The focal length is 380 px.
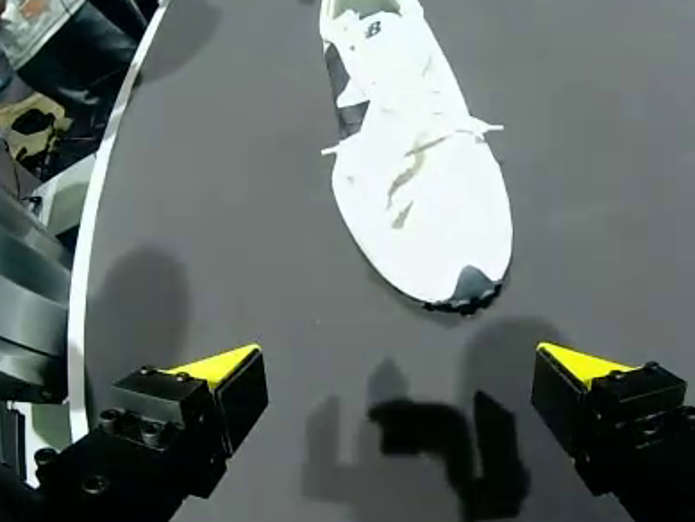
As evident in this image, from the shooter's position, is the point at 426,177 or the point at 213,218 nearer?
the point at 426,177

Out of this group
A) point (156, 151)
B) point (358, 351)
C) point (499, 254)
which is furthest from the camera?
point (156, 151)

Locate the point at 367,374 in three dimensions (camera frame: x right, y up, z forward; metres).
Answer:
(0.011, -0.074, 0.237)

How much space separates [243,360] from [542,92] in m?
0.323

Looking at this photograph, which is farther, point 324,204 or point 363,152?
point 324,204

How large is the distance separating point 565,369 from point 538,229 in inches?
7.09

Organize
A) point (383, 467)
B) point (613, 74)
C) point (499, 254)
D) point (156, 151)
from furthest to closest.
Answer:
point (156, 151) → point (613, 74) → point (383, 467) → point (499, 254)

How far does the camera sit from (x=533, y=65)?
0.967 feet

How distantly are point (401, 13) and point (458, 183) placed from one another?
0.531ft

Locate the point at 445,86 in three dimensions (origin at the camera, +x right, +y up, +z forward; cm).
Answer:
(6.2, 11.2, 22.0)

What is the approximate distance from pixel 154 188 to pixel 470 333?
0.328m

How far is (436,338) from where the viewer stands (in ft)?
0.768

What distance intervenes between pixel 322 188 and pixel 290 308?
0.323 ft

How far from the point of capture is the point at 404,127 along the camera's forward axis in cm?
19.8

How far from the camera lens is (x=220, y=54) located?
0.420 m

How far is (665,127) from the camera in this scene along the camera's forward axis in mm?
236

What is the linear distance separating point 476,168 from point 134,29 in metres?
2.223

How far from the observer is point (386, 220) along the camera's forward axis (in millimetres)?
208

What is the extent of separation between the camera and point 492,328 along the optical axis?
227 millimetres

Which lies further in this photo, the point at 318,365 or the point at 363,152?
the point at 318,365

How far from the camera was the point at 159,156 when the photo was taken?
371 millimetres

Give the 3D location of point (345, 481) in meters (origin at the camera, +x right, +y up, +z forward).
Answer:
(-0.005, -0.143, 0.215)

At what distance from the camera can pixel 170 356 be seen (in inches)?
10.95
